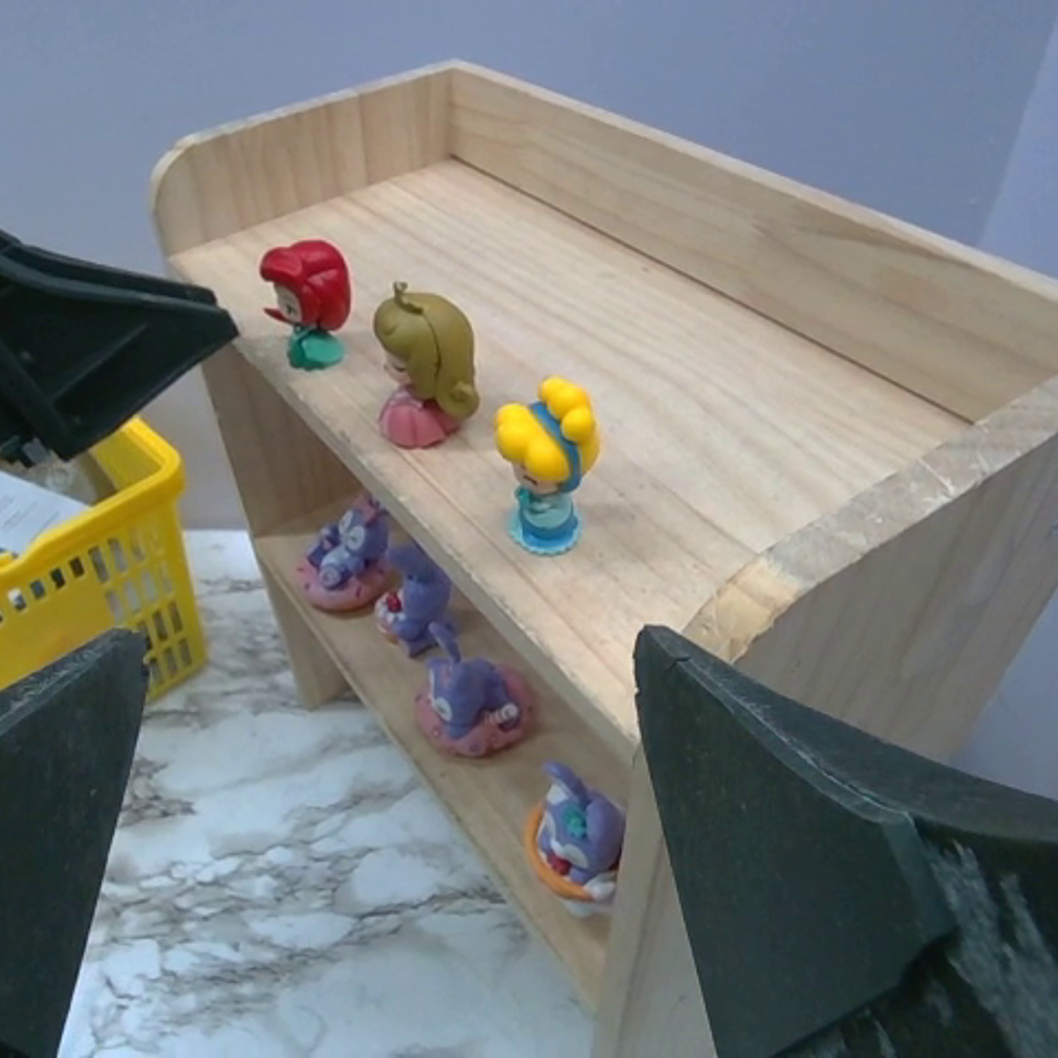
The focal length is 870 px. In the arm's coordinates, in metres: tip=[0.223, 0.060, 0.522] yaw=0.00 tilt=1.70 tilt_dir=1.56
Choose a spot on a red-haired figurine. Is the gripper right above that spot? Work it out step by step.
Red-haired figurine: at (309, 274)
Spot straight below the gripper: (429, 885)
Gap right in the image ≈ -0.041 m
Gap up in the image ≈ 0.228 m
Image right, in the arm's axes = (cos(yaw), sin(yaw)) = (cos(0.00), sin(0.00)) = (1.000, 0.000)
Image up, in the arm's axes = (-sin(yaw), cos(yaw)) = (0.000, 1.000)
Move = gap right × image right + gap up × image up = -0.041 × (1.000, 0.000) + 0.228 × (0.000, 1.000) = (-0.041, 0.228) m
New position = tip + move = (0.223, 0.060) + (-0.041, 0.228) = (0.182, 0.288) m
Distance to move = √((-0.041)² + 0.228²) = 0.232 m
Lined up (within 0.02 m)? 0.232 ≥ 0.02, so no
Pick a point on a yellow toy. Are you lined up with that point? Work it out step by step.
Yellow toy: at (549, 439)
Spot straight below the gripper: (429, 885)
Gap right in the image ≈ 0.041 m
Gap up in the image ≈ 0.109 m
Image right, in the arm's axes = (cos(yaw), sin(yaw)) = (cos(0.00), sin(0.00)) = (1.000, 0.000)
Image up, in the arm's axes = (-sin(yaw), cos(yaw)) = (0.000, 1.000)
Move = gap right × image right + gap up × image up = 0.041 × (1.000, 0.000) + 0.109 × (0.000, 1.000) = (0.041, 0.109) m
New position = tip + move = (0.223, 0.060) + (0.041, 0.109) = (0.264, 0.169) m
Distance to move = √(0.041² + 0.109²) = 0.116 m
Lined up (within 0.02 m)? 0.116 ≥ 0.02, so no
